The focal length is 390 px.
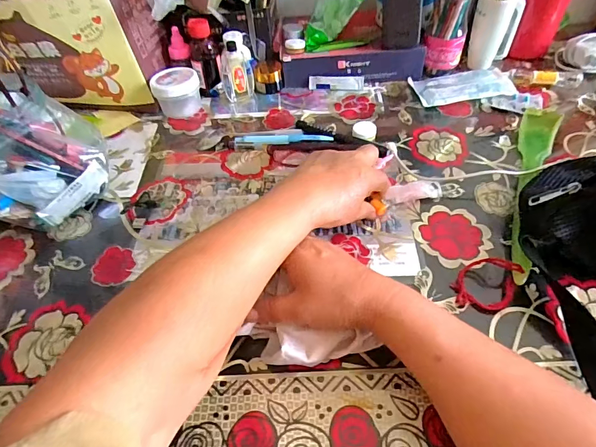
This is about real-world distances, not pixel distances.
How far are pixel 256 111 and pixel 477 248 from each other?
362mm

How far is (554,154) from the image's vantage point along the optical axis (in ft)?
1.567

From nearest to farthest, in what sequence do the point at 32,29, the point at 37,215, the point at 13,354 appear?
the point at 13,354 → the point at 37,215 → the point at 32,29

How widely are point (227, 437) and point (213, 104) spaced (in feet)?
1.520

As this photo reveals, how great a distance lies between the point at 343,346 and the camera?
32.5 cm

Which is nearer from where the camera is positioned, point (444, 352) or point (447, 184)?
point (444, 352)

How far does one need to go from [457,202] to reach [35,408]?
0.411m

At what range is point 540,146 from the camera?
48.2cm

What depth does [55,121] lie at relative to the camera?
41.8cm

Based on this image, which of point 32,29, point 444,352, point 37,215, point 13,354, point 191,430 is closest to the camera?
point 444,352

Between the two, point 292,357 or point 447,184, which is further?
point 447,184

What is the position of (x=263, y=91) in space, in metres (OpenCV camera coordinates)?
(-0.054, -0.204, 0.600)

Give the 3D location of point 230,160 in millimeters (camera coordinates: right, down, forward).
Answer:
(-88, -81, 503)

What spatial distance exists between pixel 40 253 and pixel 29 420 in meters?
0.304

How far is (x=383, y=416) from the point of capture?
29.9 centimetres

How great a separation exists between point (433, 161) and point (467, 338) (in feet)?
0.875

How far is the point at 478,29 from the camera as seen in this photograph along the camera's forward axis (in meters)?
0.568

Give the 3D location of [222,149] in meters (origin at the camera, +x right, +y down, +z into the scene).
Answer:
(-0.100, -0.098, 0.516)

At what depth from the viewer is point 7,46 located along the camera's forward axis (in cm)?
48.8

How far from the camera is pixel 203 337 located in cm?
22.9

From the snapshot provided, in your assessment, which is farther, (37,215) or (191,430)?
(37,215)

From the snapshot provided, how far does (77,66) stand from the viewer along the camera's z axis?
1.696ft

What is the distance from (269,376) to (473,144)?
0.379m
